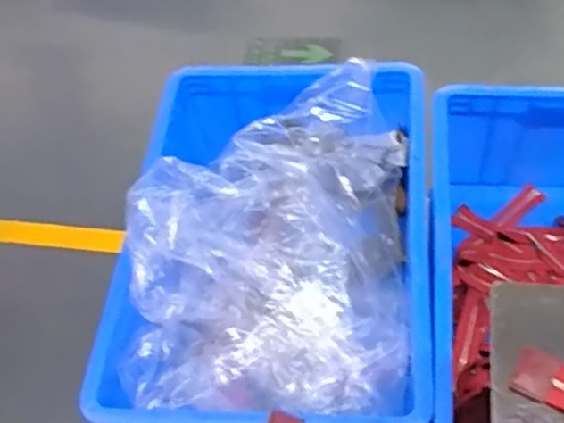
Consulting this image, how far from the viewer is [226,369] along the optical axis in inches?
30.29

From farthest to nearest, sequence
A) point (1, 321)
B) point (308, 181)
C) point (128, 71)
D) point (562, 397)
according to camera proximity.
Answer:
point (128, 71) > point (1, 321) > point (308, 181) > point (562, 397)

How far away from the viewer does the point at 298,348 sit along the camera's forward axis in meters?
0.798

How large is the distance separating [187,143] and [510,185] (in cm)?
51.4

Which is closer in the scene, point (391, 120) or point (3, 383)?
point (391, 120)

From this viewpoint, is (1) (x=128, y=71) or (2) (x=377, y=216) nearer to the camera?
(2) (x=377, y=216)

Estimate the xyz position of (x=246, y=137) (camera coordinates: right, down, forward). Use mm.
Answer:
(-48, -102, 896)

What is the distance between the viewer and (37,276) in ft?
5.814

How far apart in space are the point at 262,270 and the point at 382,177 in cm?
26.4

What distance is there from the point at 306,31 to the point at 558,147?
4.799 feet

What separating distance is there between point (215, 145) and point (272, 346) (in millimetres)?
344

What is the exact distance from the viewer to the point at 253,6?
2299mm

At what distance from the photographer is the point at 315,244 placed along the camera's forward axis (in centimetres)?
87.0

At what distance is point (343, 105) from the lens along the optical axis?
0.875 meters

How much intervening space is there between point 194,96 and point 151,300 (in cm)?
35.4

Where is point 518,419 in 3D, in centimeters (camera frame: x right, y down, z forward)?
(16.5, 14.6, 42.7)

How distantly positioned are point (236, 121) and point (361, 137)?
7.64 inches

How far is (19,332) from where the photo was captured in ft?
5.862

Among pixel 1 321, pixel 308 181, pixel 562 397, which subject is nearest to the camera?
pixel 562 397

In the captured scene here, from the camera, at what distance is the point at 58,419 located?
1781mm

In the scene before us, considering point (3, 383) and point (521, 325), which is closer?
point (521, 325)

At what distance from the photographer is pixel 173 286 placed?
724 mm

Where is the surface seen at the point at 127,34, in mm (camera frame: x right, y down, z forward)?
(-562, -647, 2409)
